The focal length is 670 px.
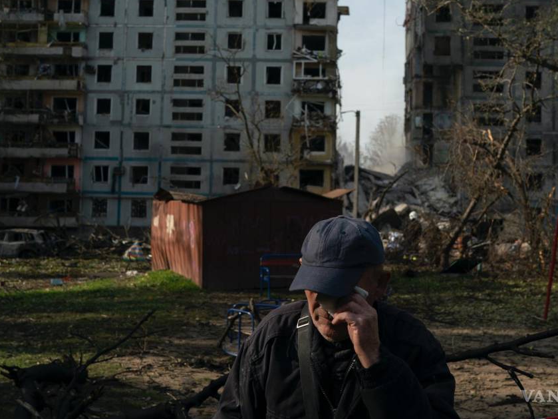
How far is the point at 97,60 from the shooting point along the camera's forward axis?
158 ft

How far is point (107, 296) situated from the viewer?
52.7ft

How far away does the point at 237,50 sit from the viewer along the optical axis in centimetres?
4556

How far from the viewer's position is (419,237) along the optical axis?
965 inches

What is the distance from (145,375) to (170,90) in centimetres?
4123

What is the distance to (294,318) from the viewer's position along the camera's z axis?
216 centimetres

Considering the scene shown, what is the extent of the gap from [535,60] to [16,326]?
14166 millimetres

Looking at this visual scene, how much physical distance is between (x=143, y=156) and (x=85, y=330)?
37.2 meters

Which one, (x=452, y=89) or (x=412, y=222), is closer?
(x=412, y=222)

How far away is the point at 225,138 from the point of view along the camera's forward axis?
47.2m

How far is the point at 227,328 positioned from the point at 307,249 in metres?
7.25

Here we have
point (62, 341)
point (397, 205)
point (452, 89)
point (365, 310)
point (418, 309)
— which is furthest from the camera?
point (452, 89)

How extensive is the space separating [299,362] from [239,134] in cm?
4549

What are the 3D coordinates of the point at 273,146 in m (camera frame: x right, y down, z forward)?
(-0.34, -4.15, 43.83)

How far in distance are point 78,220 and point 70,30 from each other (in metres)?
13.8

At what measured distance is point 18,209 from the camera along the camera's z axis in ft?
152

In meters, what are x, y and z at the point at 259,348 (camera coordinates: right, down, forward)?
(-0.06, 0.45, 2.17)

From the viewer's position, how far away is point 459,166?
21.2 metres

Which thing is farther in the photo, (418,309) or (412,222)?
(412,222)

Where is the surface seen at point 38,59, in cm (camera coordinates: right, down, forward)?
(-1712, -1069, 4854)

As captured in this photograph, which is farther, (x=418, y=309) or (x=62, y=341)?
(x=418, y=309)

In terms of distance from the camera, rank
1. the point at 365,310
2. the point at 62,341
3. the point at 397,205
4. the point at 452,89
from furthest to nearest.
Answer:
1. the point at 452,89
2. the point at 397,205
3. the point at 62,341
4. the point at 365,310

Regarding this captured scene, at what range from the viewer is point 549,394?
7222 millimetres
